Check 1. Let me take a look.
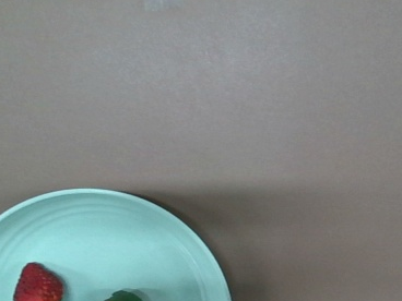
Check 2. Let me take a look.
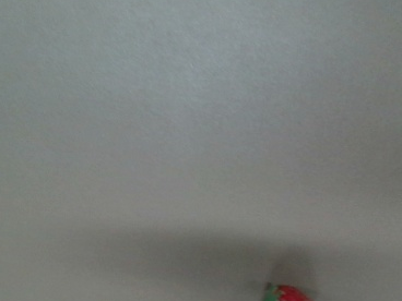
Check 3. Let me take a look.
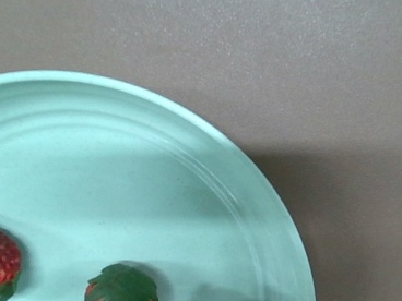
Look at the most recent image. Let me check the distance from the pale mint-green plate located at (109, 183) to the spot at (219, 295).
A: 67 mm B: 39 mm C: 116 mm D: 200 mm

A: 67 mm

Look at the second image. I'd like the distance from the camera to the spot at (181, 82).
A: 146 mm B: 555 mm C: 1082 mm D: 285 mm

D: 285 mm

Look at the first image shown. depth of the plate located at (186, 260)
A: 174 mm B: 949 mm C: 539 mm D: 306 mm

D: 306 mm

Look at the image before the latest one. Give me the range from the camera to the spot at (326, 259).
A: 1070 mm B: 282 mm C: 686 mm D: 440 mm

B: 282 mm

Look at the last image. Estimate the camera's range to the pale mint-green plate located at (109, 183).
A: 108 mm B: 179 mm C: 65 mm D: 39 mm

B: 179 mm

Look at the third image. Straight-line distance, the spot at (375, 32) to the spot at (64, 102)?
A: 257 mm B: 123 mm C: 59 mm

B: 123 mm

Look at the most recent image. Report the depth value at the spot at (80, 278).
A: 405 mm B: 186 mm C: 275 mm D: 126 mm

B: 186 mm

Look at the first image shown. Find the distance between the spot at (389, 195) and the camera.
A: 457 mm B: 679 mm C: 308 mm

C: 308 mm

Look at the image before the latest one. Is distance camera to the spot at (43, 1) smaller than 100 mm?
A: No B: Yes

A: No

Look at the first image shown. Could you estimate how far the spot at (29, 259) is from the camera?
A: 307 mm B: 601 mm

A: 307 mm

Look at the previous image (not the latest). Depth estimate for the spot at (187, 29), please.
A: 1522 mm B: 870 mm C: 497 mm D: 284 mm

D: 284 mm

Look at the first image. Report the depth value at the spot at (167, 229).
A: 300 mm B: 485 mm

A: 300 mm

